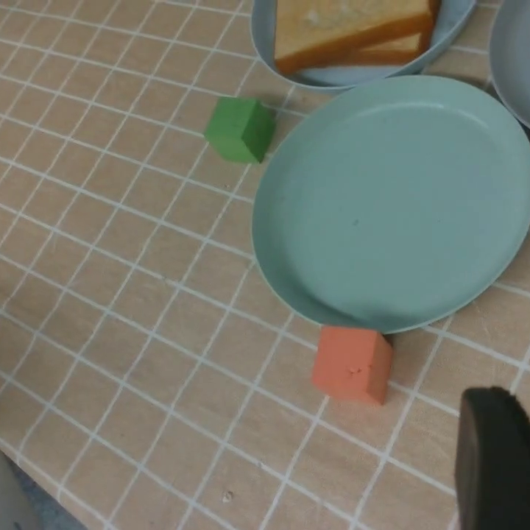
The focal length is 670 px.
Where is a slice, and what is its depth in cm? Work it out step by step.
Location: (326, 28)
Endpoints: (275, 37), (417, 37)
Apparent span = 417 - 275 = 142 px
Real span: about 10.7 cm
Depth = focal length * real span / apparent span = 670 * 10.7 / 142 = 50.5 cm
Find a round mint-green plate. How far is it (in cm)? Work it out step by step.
Location: (398, 190)
Endpoints: (273, 289), (516, 120)
Apparent span = sqrt((516 - 273)^2 + (289 - 120)^2) = 296 px
Real span: about 18.6 cm
Depth = focal length * real span / apparent span = 670 * 18.6 / 296 = 42.1 cm
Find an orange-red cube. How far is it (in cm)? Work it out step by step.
Location: (355, 352)
Endpoints: (316, 358), (389, 370)
Apparent span = sqrt((389 - 316)^2 + (370 - 358)^2) = 74 px
Real span: about 4.4 cm
Depth = focal length * real span / apparent span = 670 * 4.4 / 74 = 39.8 cm
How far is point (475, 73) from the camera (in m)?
0.46
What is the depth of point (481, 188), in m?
0.42
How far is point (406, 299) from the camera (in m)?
0.41
